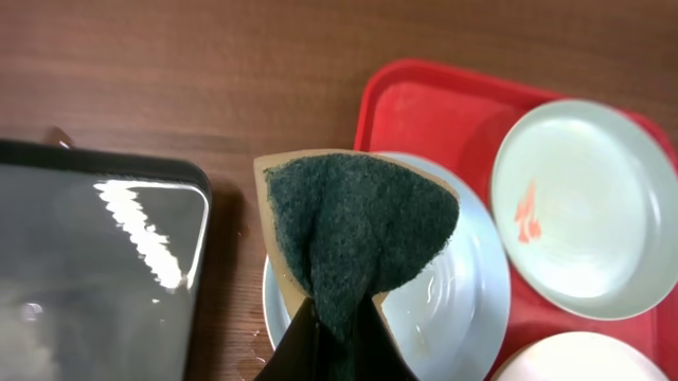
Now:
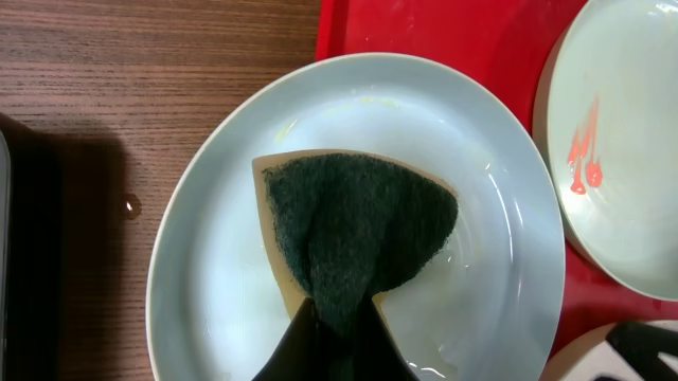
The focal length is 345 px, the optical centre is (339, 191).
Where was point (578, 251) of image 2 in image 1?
[527, 282]
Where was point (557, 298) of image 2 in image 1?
[505, 308]
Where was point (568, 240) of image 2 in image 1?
[516, 273]
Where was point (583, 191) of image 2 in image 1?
[527, 241]
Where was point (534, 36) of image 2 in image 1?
[487, 142]
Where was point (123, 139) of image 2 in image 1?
[243, 195]
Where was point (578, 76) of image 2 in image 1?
[519, 167]
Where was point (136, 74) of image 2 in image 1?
[253, 161]
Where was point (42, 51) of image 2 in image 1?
[210, 148]
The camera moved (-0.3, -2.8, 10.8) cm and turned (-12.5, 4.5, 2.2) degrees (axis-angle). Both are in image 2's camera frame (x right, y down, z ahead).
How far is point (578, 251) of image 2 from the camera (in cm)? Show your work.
Same point in image 1: (527, 282)
Lens distortion: small
Without the rotation = (527, 282) rotated by (12.5, -4.5, -2.2) degrees = (490, 197)
Disparity in x = 490 - 578 = -88 px
Pixels from centre = 490 - 339 = 151 px
Depth = (focal length · move right - pixels from centre · move ahead) / disparity = (345 · (-0.3) - 151 · 10.8) / (-88) = (-103.5 - 1630.8) / (-88) = -1734.3 / (-88) = 19.7 cm
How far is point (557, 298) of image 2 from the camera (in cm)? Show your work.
Same point in image 1: (505, 308)
Lens distortion: small
Without the rotation = (505, 308) rotated by (12.5, -4.5, -2.2) degrees = (469, 221)
Disparity in x = 469 - 557 = -88 px
Pixels from centre = 469 - 339 = 130 px
Depth = (focal length · move right - pixels from centre · move ahead) / disparity = (345 · (-0.3) - 130 · 10.8) / (-88) = (-103.5 - 1404) / (-88) = -1507.5 / (-88) = 17.1 cm
